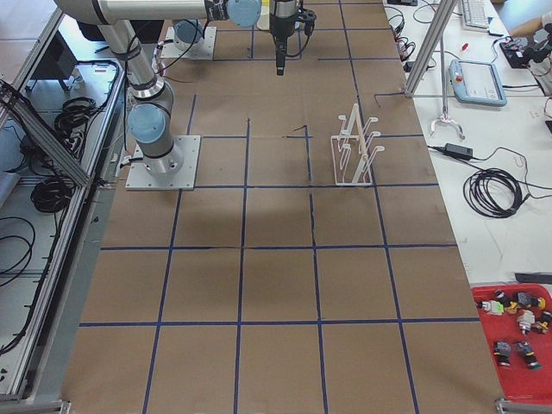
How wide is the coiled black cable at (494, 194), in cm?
19.7
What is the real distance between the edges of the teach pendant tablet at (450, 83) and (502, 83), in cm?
23.9
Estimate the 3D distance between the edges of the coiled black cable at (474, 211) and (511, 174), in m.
0.236
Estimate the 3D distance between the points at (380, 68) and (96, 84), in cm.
209.5
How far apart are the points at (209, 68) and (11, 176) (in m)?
1.465
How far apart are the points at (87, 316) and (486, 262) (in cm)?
131.2
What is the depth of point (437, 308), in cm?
95.6
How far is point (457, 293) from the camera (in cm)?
97.8
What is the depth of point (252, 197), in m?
1.155
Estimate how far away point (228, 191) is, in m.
1.172
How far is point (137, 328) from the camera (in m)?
0.940
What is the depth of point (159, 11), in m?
0.716
